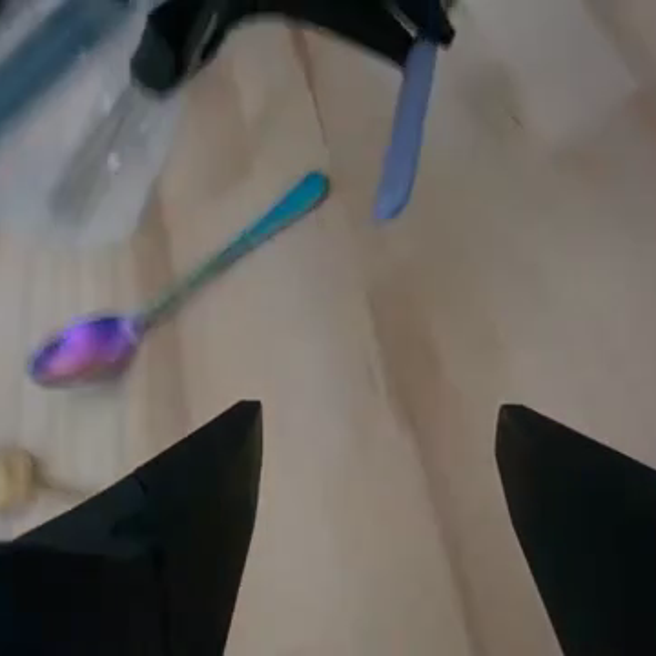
Input: If the camera were rotated 180 degrees about its viewing axis, would the gold spoon near (11, 481) appear to the right of the gripper?
Output: yes
Input: Sorting by position in the frame with the lowest in the image listed first, which of the gold spoon near (11, 481) or the iridescent spoon near (84, 356) comes first?
Output: the gold spoon
